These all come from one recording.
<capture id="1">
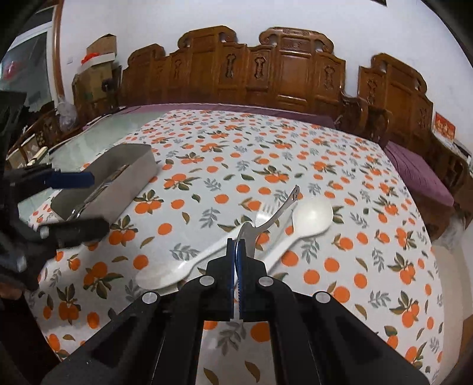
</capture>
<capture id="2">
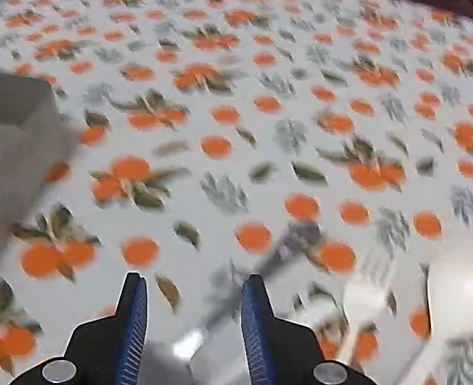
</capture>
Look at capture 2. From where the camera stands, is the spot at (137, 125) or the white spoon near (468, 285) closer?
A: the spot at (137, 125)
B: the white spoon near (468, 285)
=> B
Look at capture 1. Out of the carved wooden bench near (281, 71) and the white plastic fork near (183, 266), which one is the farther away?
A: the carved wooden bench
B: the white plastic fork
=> A
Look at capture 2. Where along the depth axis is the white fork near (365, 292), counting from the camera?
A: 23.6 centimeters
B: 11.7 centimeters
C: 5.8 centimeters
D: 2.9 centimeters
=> A
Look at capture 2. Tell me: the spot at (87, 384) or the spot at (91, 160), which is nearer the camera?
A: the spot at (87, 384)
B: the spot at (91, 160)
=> A
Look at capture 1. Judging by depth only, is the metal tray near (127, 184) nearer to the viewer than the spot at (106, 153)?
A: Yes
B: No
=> A
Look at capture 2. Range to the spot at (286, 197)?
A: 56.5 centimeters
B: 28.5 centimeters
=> B
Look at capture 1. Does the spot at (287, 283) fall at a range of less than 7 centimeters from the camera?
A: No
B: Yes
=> A
